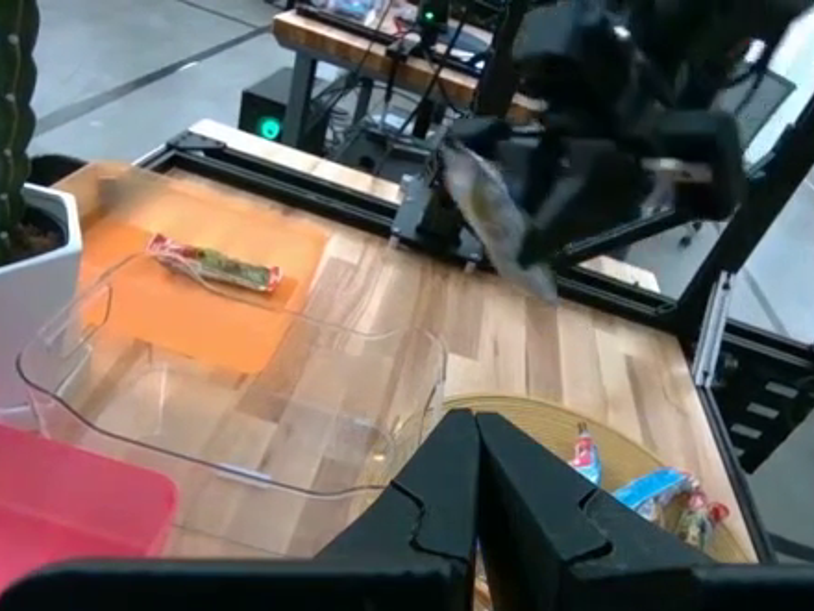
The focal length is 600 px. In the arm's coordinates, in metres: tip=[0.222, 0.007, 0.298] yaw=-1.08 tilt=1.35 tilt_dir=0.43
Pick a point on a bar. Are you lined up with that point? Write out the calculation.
Bar: pixel (491, 210)
Spot straight below the gripper: below the picture
Error right in the picture ≈ 0.039 m
Error up in the picture ≈ 0.253 m
Picture right, in the arm's axes = (cos(yaw), sin(yaw)) = (cos(-1.08), sin(-1.08)) = (0.471, -0.882)
Picture up, in the arm's axes = (-sin(yaw), cos(yaw)) = (0.882, 0.471)
Move = error right × picture right + error up × picture up = 0.039 × (0.471, -0.882) + 0.253 × (0.882, 0.471) = (0.242, 0.085) m
Target = tip + move = (0.222, 0.007) + (0.242, 0.085) = (0.464, 0.092) m
Length of the move = √(0.242² + 0.085²) = 0.256 m
Lined up (within 0.02 m)? 0.256 ≥ 0.02, so no
